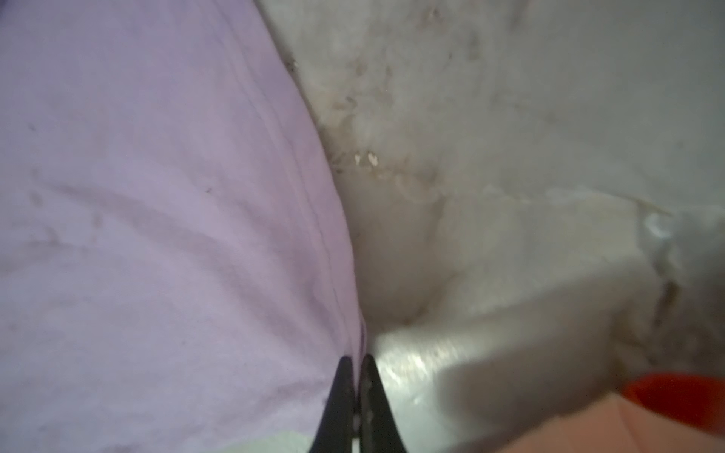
farthest of point x=128, y=353 and point x=552, y=424 = point x=128, y=353
farthest of point x=487, y=20 and point x=430, y=350 = point x=430, y=350
farthest of point x=117, y=342 and point x=599, y=416 = point x=117, y=342
depth to point x=84, y=64 (mm) = 102
point x=487, y=20–point x=599, y=416 distance (mm) = 122
line length point x=128, y=353 to point x=430, y=350 (mm) = 136
point x=84, y=64 → point x=552, y=424 length (mm) = 214
